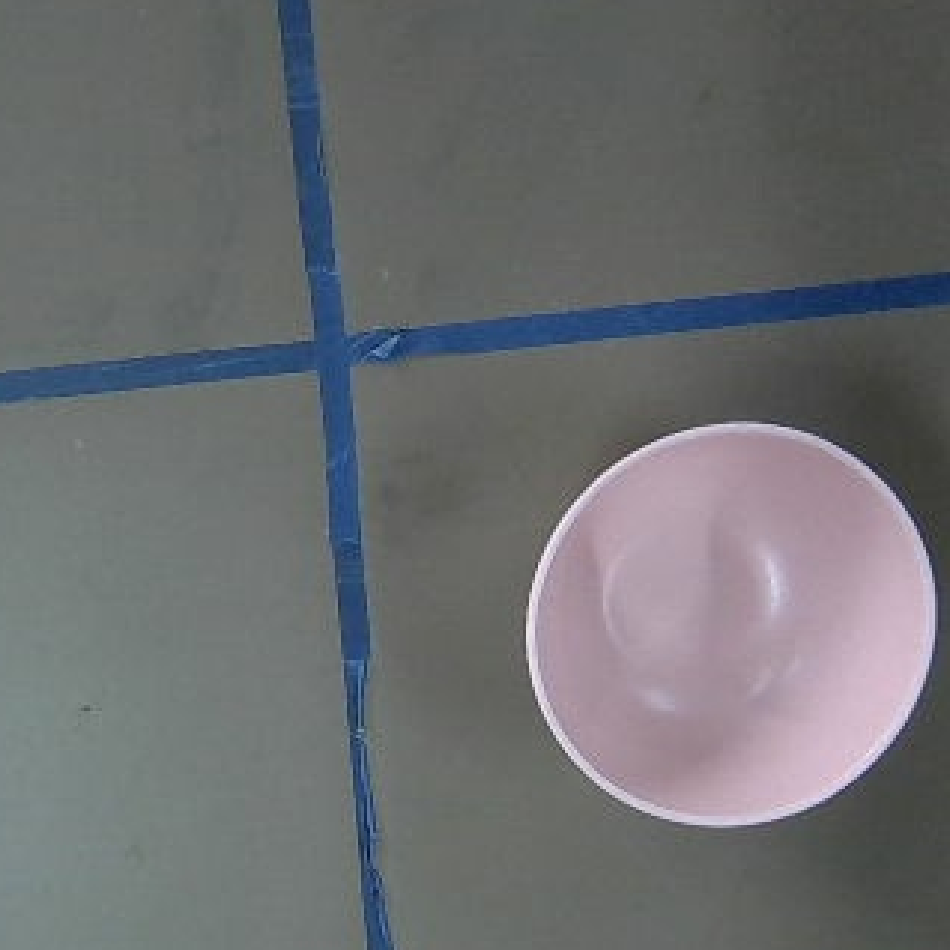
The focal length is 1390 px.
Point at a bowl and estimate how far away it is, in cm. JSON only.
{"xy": [733, 590], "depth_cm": 44.8}
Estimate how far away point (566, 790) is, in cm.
46.7
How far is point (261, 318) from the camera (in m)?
0.438
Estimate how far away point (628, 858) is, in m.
0.471
